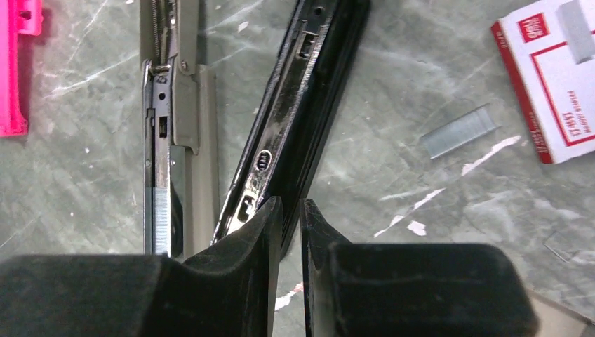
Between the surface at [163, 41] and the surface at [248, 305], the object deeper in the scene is the surface at [163, 41].
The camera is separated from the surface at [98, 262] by 3.3 cm.
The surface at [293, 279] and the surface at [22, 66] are 23.6 cm apart.
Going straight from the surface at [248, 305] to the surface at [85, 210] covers 18.8 cm.
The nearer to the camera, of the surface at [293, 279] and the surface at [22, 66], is the surface at [293, 279].
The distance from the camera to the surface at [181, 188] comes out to 15.6 cm.
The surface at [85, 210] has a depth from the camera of 20.0 cm.
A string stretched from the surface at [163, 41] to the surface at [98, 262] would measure 15.3 cm.
